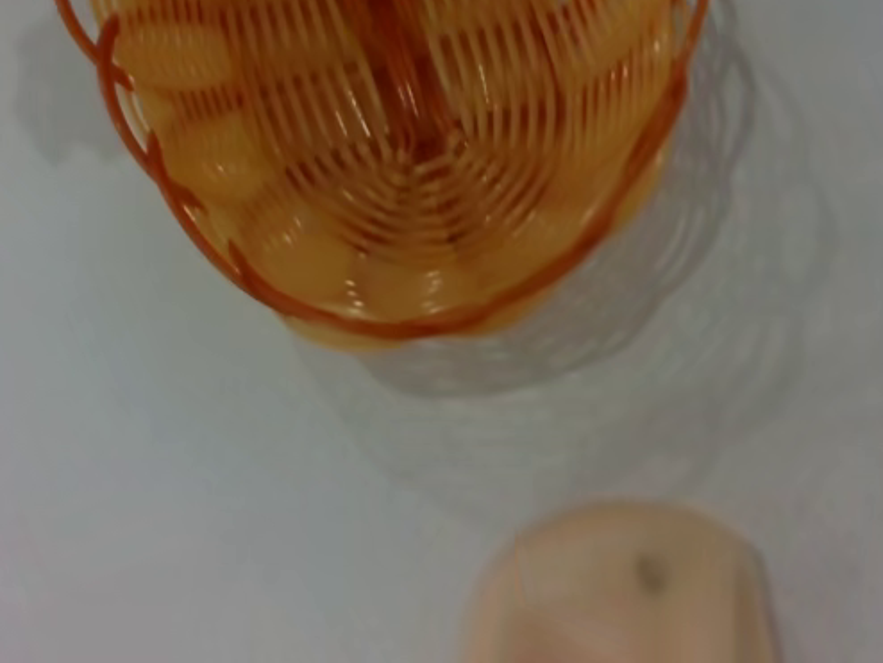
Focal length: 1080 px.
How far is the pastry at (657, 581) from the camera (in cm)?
23.0
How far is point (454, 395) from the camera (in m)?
0.258
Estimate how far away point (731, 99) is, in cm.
28.0
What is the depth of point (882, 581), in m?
0.233
